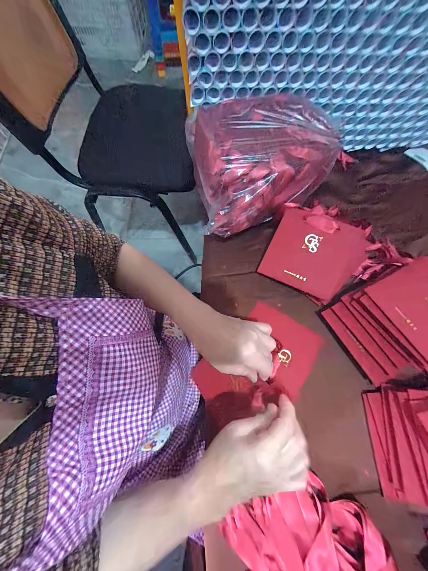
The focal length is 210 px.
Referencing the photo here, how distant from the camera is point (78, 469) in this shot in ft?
0.599

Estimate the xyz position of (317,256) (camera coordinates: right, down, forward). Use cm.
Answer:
(19.5, -5.5, 39.3)

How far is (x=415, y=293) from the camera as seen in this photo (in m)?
0.353

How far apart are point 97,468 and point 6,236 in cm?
22.1

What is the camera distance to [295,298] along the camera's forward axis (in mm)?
418

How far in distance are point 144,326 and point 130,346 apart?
35mm

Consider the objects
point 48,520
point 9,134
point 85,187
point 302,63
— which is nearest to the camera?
point 48,520

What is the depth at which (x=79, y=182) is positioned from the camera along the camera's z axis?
66.1 cm

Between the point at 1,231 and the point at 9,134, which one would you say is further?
the point at 9,134

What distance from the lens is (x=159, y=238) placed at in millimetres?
1056

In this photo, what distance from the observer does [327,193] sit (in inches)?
19.33

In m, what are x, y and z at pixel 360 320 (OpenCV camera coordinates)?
(0.258, 0.061, 0.370)

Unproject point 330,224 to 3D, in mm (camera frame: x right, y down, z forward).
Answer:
(210, -110, 377)

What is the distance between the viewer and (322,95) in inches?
17.10

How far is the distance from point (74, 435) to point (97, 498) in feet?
0.187

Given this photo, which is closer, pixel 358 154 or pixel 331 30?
pixel 331 30

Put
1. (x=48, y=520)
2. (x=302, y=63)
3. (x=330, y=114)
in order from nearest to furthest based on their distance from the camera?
(x=48, y=520) → (x=302, y=63) → (x=330, y=114)

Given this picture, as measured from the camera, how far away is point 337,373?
39.4cm

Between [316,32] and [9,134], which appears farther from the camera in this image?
[9,134]

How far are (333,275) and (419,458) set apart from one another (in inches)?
11.60

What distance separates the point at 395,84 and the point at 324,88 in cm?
14.5

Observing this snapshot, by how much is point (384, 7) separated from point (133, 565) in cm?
83.8

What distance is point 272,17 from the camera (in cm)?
34.4
